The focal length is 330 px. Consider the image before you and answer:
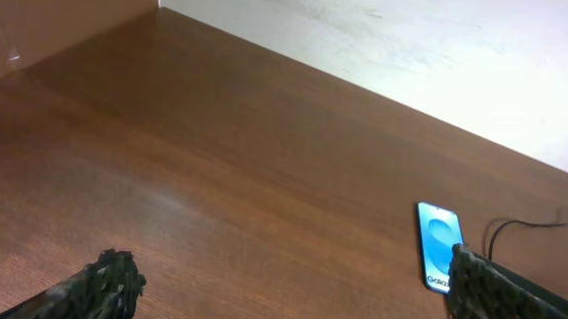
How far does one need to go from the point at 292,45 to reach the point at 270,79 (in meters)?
0.132

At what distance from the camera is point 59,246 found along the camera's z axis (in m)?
0.377

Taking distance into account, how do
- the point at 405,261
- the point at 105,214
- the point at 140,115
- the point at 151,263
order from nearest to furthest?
1. the point at 151,263
2. the point at 105,214
3. the point at 405,261
4. the point at 140,115

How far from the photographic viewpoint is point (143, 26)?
29.41 inches

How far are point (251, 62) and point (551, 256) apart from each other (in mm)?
700

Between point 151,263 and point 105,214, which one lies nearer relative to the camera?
point 151,263

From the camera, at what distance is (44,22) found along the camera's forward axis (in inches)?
22.97

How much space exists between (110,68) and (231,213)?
1.253ft

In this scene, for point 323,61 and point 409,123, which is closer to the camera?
point 409,123

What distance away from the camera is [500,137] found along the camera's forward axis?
0.778 meters

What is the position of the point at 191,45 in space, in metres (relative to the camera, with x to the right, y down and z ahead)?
(-0.208, -0.258, 0.744)

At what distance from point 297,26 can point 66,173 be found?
1.836ft

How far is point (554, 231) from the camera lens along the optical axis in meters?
0.609

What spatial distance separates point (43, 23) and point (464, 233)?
813 mm

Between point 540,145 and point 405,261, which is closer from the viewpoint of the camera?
point 405,261

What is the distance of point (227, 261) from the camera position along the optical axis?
1.352 feet

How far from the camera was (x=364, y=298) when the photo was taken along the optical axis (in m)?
0.422

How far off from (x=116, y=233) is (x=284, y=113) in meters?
0.368

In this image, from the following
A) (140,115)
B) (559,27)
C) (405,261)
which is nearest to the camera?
(405,261)

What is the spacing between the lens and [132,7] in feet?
2.507

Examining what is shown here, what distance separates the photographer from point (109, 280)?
0.274 feet

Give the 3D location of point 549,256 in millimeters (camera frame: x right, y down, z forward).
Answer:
(465, 170, 559)

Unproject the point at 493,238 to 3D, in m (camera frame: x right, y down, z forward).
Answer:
(0.361, 0.136, 0.555)
